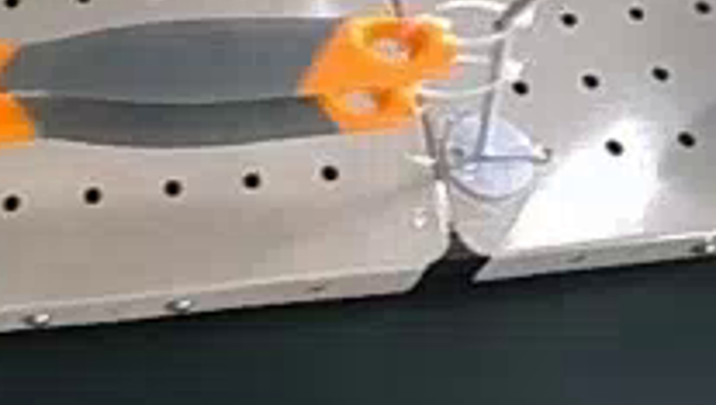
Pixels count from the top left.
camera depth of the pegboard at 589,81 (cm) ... 32
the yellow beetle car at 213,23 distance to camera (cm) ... Yellow beetle car not found
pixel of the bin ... Not visible
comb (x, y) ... Not in the image
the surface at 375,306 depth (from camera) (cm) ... 29
